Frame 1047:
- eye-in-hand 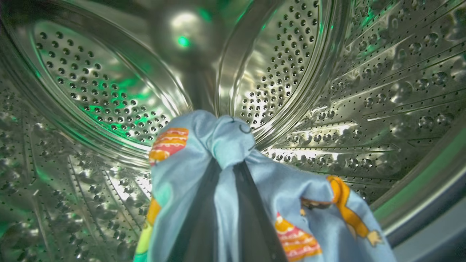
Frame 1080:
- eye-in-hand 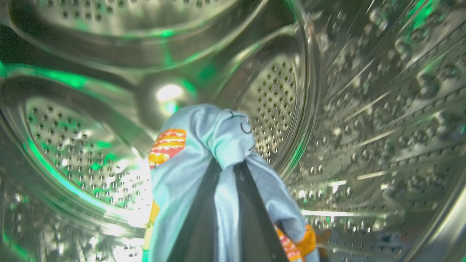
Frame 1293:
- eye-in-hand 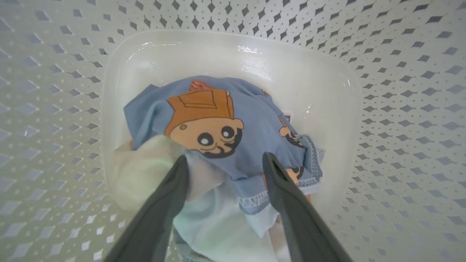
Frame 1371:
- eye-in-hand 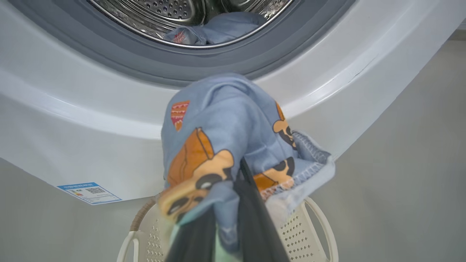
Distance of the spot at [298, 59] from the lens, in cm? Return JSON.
{"value_cm": 21.2}
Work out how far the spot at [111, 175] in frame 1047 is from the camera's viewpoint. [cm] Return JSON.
{"value_cm": 30.9}
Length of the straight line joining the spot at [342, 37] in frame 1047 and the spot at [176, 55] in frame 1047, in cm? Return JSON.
{"value_cm": 29.0}
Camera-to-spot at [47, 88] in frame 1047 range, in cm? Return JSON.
{"value_cm": 28.5}
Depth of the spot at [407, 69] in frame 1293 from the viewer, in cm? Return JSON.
{"value_cm": 12.3}
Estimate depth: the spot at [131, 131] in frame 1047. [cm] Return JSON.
{"value_cm": 35.5}
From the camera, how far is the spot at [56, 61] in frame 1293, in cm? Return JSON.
{"value_cm": 10.2}
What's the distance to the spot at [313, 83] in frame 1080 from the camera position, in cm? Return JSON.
{"value_cm": 33.6}
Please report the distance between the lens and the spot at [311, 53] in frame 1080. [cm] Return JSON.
{"value_cm": 31.0}
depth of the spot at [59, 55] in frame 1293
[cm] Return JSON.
{"value_cm": 10.3}
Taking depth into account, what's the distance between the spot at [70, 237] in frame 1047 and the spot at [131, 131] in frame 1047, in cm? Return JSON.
{"value_cm": 19.5}
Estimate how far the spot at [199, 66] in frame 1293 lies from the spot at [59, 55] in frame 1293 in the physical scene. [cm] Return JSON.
{"value_cm": 9.1}
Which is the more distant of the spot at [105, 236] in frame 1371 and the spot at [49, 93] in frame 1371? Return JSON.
{"value": "spot at [105, 236] in frame 1371"}
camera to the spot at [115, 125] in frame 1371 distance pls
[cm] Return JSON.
{"value_cm": 21.4}
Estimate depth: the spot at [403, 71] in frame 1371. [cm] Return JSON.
{"value_cm": 23.6}
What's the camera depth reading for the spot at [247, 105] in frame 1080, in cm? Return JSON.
{"value_cm": 33.9}
